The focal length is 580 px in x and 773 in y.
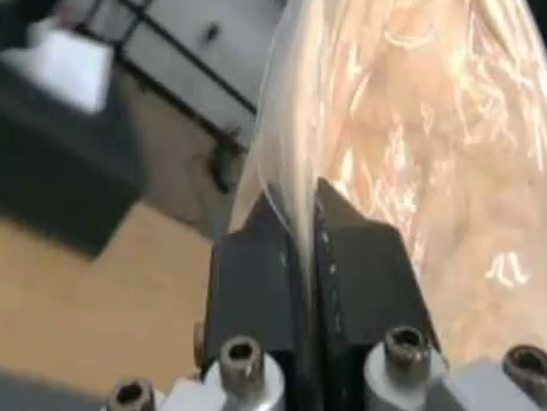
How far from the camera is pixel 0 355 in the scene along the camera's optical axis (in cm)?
44.5

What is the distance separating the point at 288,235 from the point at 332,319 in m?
0.027

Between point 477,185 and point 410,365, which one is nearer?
point 410,365

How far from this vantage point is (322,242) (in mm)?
128

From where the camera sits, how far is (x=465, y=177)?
0.661ft

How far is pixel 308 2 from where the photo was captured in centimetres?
14.8

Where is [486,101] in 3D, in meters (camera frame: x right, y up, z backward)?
(0.074, 0.027, -0.204)

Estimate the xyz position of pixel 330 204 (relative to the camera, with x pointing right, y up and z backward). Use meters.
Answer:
(0.013, 0.000, -0.138)

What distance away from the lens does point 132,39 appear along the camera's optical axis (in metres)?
2.850

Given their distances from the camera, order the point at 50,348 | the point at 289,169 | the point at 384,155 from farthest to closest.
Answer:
the point at 50,348
the point at 384,155
the point at 289,169

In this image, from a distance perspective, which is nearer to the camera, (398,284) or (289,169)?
(398,284)

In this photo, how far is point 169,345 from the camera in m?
0.616

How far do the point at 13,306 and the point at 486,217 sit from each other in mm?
409

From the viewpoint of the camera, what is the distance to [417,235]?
196mm

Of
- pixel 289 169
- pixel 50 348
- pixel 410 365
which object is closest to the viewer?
pixel 410 365

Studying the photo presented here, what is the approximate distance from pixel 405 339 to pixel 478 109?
11.8 cm

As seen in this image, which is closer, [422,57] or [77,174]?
[422,57]

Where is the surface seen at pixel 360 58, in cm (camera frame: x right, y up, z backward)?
(2.7, 3.4, -18.3)

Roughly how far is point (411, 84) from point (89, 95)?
408 mm

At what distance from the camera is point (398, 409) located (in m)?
0.094

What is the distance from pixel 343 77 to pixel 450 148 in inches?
1.87

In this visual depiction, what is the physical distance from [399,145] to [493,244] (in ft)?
0.141

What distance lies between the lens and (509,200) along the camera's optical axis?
20.6cm
